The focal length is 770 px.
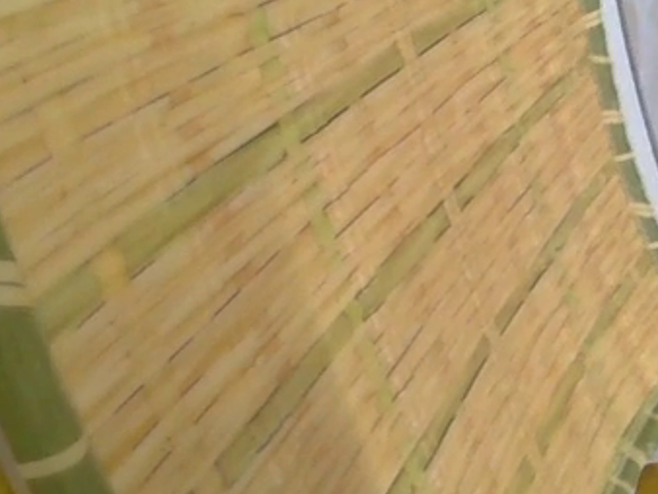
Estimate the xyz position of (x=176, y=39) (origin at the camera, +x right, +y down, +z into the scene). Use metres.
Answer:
(-0.022, -0.030, 0.109)

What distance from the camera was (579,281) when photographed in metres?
0.214

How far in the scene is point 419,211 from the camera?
6.07 inches

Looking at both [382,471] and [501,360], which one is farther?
[501,360]

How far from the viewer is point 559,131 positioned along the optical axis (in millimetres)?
208

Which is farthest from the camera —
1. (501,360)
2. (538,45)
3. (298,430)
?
(538,45)

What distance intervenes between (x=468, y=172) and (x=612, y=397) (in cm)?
9.6

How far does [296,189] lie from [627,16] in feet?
0.771

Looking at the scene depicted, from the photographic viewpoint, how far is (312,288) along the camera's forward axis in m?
0.128

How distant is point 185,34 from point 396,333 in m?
0.068

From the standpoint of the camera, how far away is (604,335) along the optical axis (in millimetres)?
223

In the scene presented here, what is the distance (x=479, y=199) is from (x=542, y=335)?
45 mm

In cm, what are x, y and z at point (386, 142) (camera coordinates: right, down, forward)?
(1.1, -2.0, 14.6)

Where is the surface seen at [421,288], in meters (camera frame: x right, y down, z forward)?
(0.019, 0.008, 0.154)

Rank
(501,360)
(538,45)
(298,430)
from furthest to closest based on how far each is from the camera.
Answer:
(538,45) > (501,360) > (298,430)

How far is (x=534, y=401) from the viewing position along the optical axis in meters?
0.189

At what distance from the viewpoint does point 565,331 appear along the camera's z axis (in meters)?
0.205

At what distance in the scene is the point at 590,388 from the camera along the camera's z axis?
0.702ft

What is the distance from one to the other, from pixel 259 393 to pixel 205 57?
0.051m

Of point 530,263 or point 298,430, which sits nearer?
point 298,430

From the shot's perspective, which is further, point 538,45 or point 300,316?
point 538,45

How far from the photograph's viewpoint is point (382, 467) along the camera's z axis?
14.0 cm

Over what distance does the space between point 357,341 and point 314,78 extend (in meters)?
0.047
